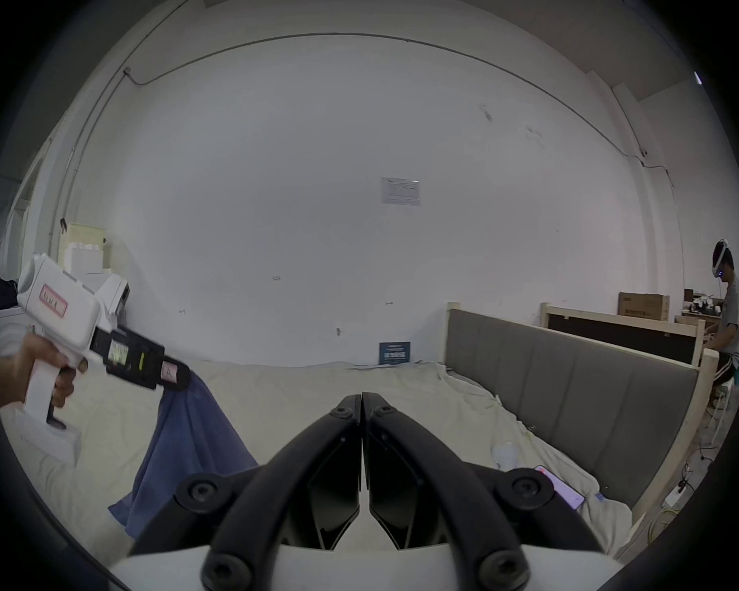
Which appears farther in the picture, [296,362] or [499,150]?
[499,150]

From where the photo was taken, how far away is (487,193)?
1.282 m

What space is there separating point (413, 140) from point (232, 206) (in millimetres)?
1175

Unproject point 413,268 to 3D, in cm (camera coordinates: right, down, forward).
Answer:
(24.3, -15.2, 125.2)

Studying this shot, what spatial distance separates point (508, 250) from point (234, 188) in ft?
5.801

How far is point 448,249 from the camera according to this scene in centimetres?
127.0

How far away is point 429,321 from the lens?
50.22 inches

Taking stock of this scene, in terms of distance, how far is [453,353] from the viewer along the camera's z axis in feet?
3.495

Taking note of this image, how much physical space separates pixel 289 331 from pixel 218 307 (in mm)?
456

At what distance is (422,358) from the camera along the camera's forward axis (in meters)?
1.279

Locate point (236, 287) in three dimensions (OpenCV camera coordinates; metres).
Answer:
(-0.746, -0.048, 1.142)

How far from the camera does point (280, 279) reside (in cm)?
117.0

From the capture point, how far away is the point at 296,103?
1113 mm

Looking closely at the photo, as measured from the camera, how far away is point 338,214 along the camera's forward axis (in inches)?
46.83

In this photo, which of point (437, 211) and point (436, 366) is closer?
point (436, 366)

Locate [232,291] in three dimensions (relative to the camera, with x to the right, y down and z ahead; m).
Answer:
(-0.770, -0.023, 1.140)

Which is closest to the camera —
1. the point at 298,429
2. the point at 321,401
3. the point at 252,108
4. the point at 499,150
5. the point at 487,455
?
the point at 487,455

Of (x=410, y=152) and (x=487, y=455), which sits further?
(x=410, y=152)

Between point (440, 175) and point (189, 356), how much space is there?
189.0 cm

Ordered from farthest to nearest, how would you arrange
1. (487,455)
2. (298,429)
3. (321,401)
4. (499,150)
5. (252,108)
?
(499,150)
(252,108)
(321,401)
(298,429)
(487,455)

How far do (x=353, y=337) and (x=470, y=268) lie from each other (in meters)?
0.805

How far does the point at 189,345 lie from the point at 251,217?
87.8 centimetres

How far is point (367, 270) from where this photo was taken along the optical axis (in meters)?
1.224
